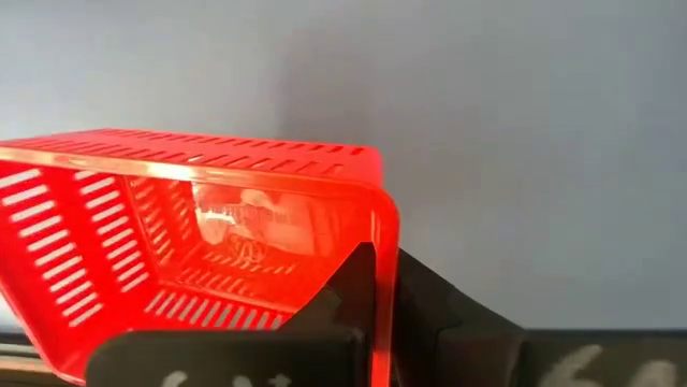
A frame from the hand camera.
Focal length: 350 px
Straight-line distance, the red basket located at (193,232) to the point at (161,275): 0.038 metres.
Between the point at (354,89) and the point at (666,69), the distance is 0.191 metres.
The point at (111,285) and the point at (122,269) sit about 0.010 metres from each other.
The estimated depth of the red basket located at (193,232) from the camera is 0.196 metres.
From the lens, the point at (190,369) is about 0.034 metres away.
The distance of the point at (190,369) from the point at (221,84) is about 0.227 metres.
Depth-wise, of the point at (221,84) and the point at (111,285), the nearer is the point at (111,285).
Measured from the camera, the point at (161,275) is 0.207 metres away.
